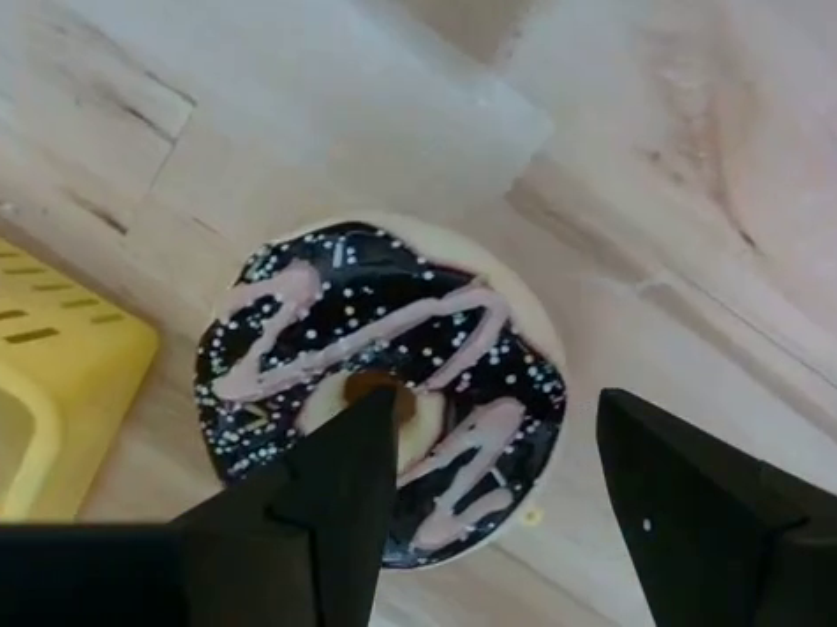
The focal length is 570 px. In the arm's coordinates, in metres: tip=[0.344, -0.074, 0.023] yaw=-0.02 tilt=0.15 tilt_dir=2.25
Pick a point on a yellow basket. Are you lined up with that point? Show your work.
Yellow basket: at (16, 356)
Where the gripper would land: (501, 404)
Offset right in the image ≈ -0.079 m
Offset up in the image ≈ 0.014 m
Image right, in the arm's axes = (cos(yaw), sin(yaw)) = (cos(-0.02), sin(-0.02)) = (1.000, -0.020)
Image up, in the arm's axes = (-sin(yaw), cos(yaw)) = (0.020, 1.000)
Move = offset right × image right + offset up × image up = -0.079 × (1.000, -0.020) + 0.014 × (0.020, 1.000) = (-0.079, 0.016) m
New position = tip + move = (0.344, -0.074) + (-0.079, 0.016) = (0.265, -0.058) m
Length of the move = √((-0.079)² + 0.016²) = 0.081 m
Lined up (within 0.02 m)? 0.081 ≥ 0.02, so no
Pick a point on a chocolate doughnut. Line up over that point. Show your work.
Chocolate doughnut: at (353, 316)
Where the gripper would land: (501, 404)
Offset right in the image ≈ -0.029 m
Offset up in the image ≈ 0.017 m
Image right, in the arm's axes = (cos(yaw), sin(yaw)) = (cos(-0.02), sin(-0.02)) = (1.000, -0.020)
Image up, in the arm's axes = (-sin(yaw), cos(yaw)) = (0.020, 1.000)
Move = offset right × image right + offset up × image up = -0.029 × (1.000, -0.020) + 0.017 × (0.020, 1.000) = (-0.029, 0.018) m
New position = tip + move = (0.344, -0.074) + (-0.029, 0.018) = (0.315, -0.056) m
Length of the move = √((-0.029)² + 0.018²) = 0.034 m
Lined up already (within 0.02 m)? 0.034 ≥ 0.02, so no
